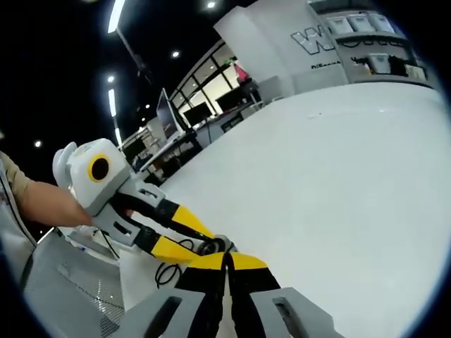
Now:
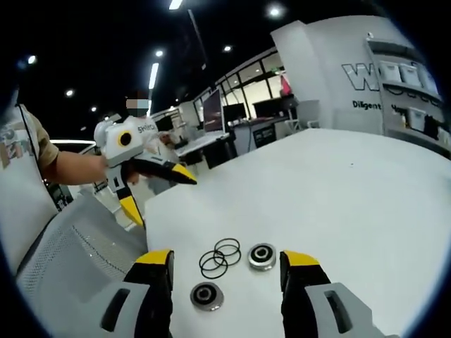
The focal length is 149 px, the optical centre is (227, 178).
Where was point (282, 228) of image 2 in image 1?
[244, 209]
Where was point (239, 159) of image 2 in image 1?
[203, 153]
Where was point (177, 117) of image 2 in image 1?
[148, 136]
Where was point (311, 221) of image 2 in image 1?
[282, 188]
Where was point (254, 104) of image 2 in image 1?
[216, 100]
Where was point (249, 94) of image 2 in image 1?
[210, 92]
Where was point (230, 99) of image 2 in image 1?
[193, 103]
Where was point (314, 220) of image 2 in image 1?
[286, 185]
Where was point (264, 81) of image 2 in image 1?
[220, 75]
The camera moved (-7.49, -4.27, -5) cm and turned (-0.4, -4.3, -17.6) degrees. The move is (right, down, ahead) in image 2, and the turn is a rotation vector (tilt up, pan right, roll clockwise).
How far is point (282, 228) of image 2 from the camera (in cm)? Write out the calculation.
Same point in image 1: (244, 209)
Lens distortion: too large to triangulate
Depth by eye ≈ 24.6 cm
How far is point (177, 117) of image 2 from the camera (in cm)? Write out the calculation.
Same point in image 1: (148, 136)
Lens distortion: too large to triangulate
Depth by eye ≈ 412.1 cm
